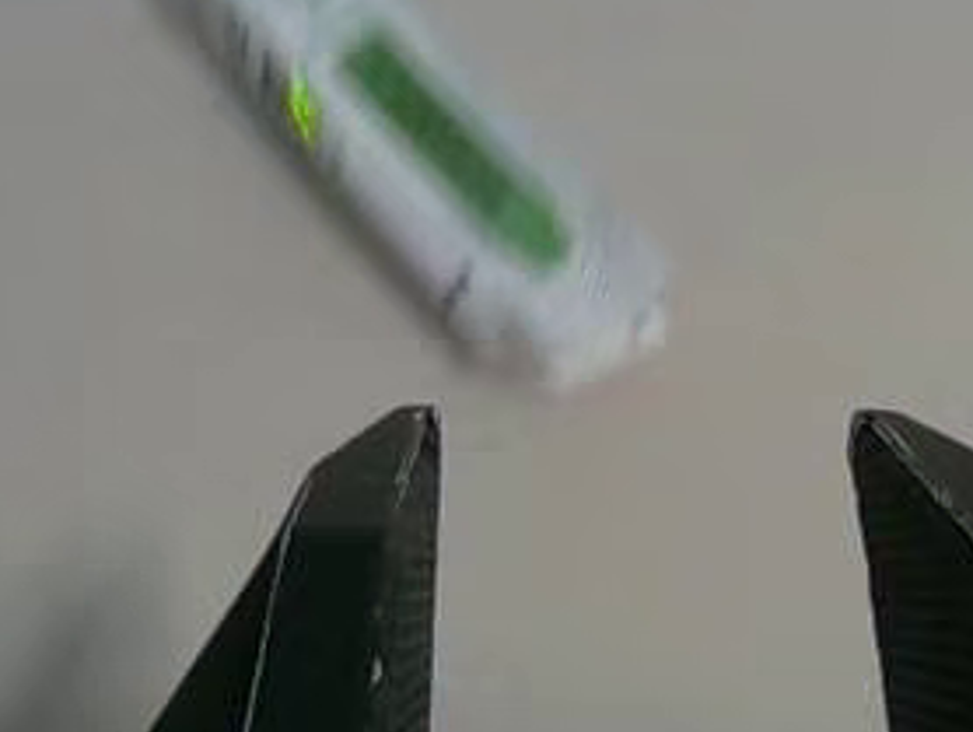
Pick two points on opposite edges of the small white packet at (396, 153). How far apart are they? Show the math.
True span ~ 4.0 cm
Edge pixels: (348, 201), (468, 83)
Span in the image = sqrt((468 - 348)**2 + (201 - 83)**2) = 168 px
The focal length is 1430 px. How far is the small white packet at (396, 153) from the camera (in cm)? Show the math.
Depth = focal length * true span / span in the image = 1430 * 4.0 / 168 = 34.0 cm
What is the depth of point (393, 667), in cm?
8.4
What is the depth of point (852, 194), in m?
0.375
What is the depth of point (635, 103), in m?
0.379
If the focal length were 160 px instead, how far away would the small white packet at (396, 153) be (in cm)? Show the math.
Depth = focal length * true span / span in the image = 160 * 4.0 / 168 = 3.8 cm
